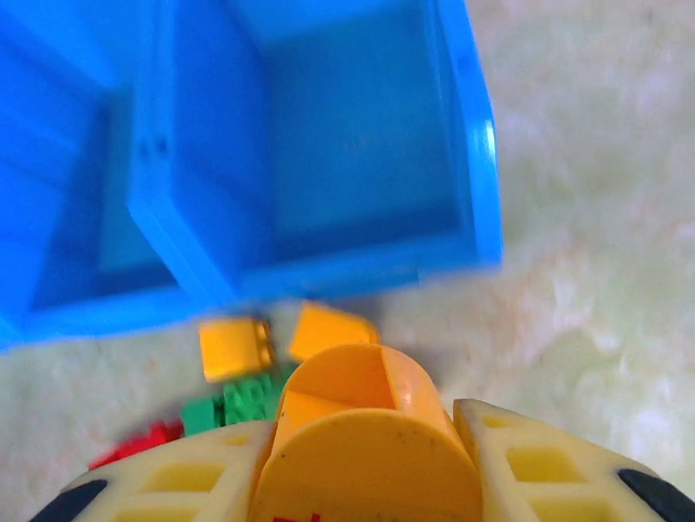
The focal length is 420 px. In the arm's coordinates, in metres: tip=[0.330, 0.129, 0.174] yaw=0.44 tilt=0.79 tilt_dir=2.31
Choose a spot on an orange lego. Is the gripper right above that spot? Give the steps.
Orange lego: pixel (235, 343)
Where the gripper would land: (358, 427)
Error right in the image ≈ -0.117 m
Error up in the image ≈ 0.040 m
Image right, in the arm's axes = (cos(yaw), sin(yaw)) = (cos(0.44), sin(0.44)) = (0.905, 0.426)
Image up, in the arm's axes = (-sin(yaw), cos(yaw)) = (-0.426, 0.905)
Move = error right * image right + error up * image up = -0.117 * (0.905, 0.426) + 0.040 * (-0.426, 0.905) = (-0.123, -0.014) m
Target = tip + move = (0.330, 0.129) + (-0.123, -0.014) = (0.207, 0.115) m
Distance to move = sqrt((-0.123)^2 + (-0.014)^2) = 0.124 m
Lined up (within 0.02 m)? 0.124 >= 0.02, so no
